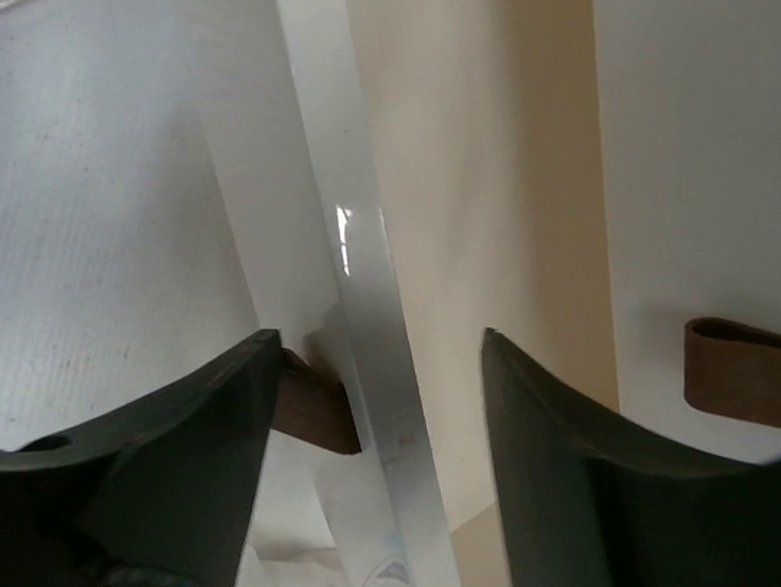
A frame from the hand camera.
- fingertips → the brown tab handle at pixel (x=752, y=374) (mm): 88
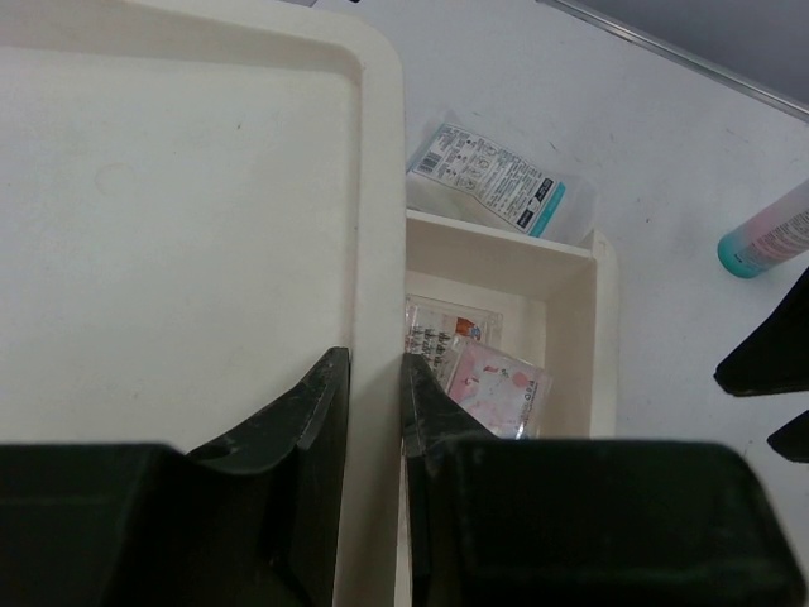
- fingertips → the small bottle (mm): 387
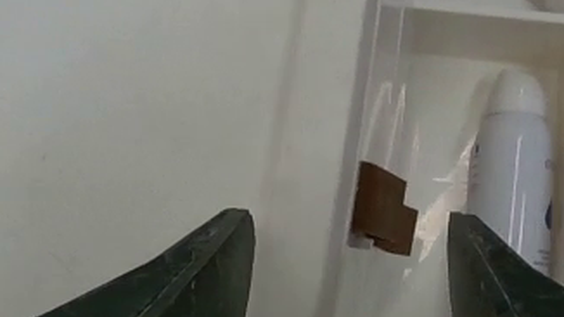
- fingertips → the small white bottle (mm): 225
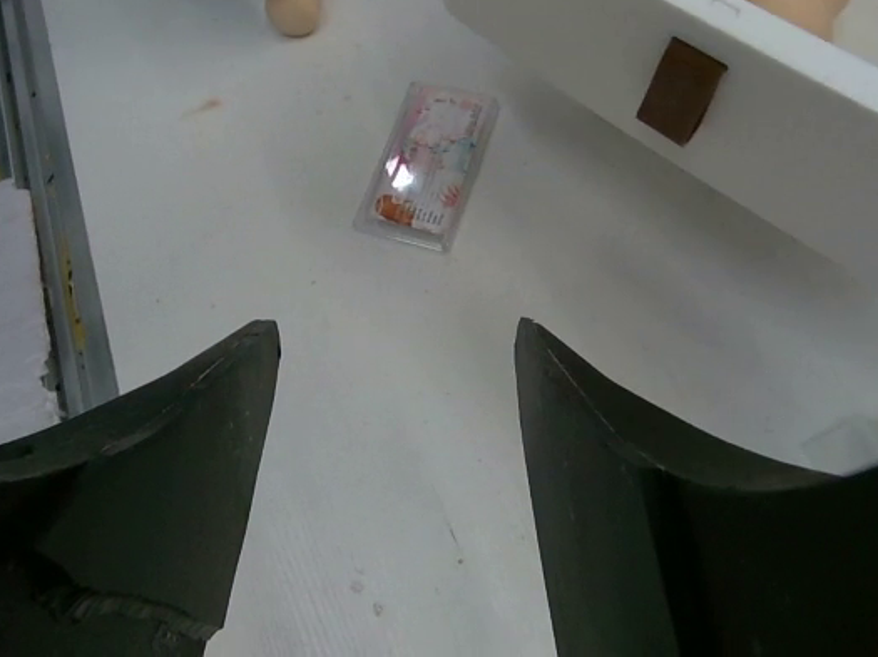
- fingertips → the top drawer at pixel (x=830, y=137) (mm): 146
